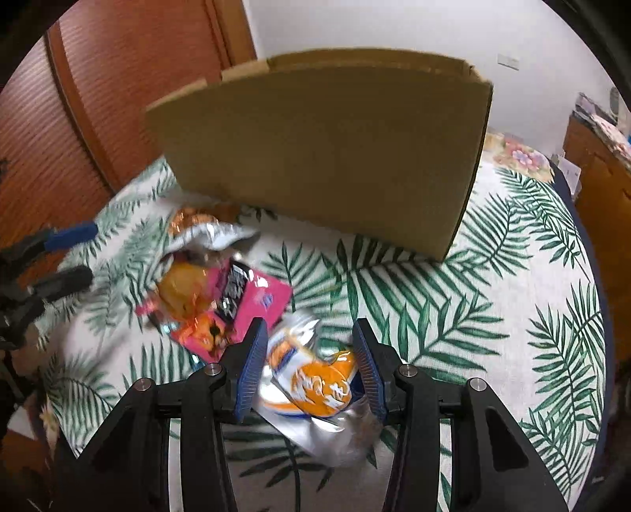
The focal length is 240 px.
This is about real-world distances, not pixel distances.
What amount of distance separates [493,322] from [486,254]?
0.192ft

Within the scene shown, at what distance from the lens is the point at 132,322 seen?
164 mm

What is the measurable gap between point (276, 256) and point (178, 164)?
0.558 feet

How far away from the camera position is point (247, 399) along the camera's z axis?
0.257ft

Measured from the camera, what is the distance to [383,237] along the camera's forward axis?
0.557 feet

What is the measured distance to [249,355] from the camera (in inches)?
3.57

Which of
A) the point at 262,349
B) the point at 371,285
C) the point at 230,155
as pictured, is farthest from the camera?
the point at 230,155

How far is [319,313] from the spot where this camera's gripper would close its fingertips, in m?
0.019

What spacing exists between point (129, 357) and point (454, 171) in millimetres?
252

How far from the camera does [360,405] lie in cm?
10.4

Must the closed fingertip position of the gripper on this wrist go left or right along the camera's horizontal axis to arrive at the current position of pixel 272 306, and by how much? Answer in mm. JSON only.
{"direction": "left", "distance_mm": 24}

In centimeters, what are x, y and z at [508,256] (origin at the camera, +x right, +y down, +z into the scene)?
(16.2, -0.4, 14.7)

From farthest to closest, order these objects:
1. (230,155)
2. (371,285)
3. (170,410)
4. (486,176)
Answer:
1. (486,176)
2. (230,155)
3. (371,285)
4. (170,410)

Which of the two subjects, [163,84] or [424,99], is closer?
[424,99]

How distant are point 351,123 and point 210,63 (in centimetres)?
110.4

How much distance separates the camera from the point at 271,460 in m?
0.096

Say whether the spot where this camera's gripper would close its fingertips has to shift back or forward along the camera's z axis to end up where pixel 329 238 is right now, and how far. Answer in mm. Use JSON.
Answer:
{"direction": "forward", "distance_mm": 58}

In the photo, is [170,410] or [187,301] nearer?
[170,410]

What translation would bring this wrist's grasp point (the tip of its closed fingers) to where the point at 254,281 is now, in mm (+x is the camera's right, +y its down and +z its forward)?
(-39, -22, 34)

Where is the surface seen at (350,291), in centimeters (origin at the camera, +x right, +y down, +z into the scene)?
(2.7, 2.0, 15.5)

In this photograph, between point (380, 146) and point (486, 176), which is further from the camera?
point (486, 176)

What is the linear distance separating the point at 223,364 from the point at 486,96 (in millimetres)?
154

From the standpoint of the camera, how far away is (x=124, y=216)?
0.281 meters

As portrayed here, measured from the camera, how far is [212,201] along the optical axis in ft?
0.815

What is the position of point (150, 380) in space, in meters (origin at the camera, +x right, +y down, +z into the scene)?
(-0.057, 0.043, 0.066)

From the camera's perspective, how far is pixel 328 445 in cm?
9.8

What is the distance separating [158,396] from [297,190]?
0.518 feet
